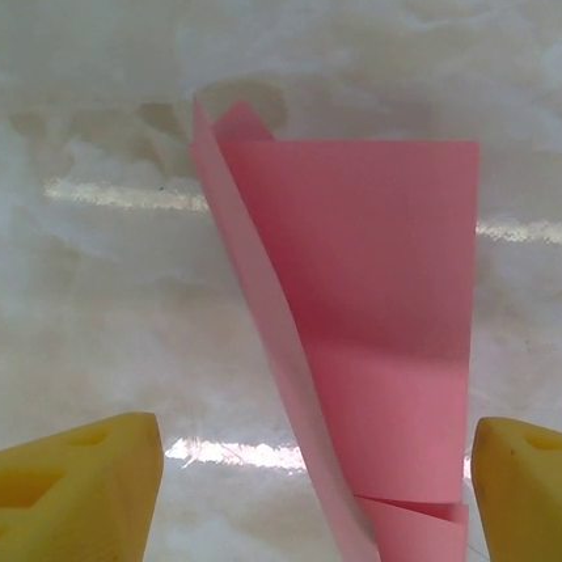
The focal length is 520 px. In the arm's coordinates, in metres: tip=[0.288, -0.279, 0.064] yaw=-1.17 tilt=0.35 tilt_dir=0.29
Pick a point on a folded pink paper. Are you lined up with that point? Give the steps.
Folded pink paper: pixel (362, 274)
Spot straight below the gripper: (311, 367)
Error right in the picture: about 0.012 m
Error up in the picture: about 0.024 m
Picture right, in the arm's axes = (cos(yaw), sin(yaw)) = (cos(-1.17), sin(-1.17)) = (0.390, -0.921)
Picture up, in the arm's axes = (-sin(yaw), cos(yaw)) = (0.921, 0.390)
Move = error right * picture right + error up * picture up = 0.012 * (0.390, -0.921) + 0.024 * (0.921, 0.390) = (0.027, -0.002) m
New position = tip + move = (0.288, -0.279) + (0.027, -0.002) = (0.315, -0.281) m
Length of the move = sqrt(0.027^2 + (-0.002)^2) = 0.027 m
Lined up (within 0.02 m)? 0.027 >= 0.02, so no
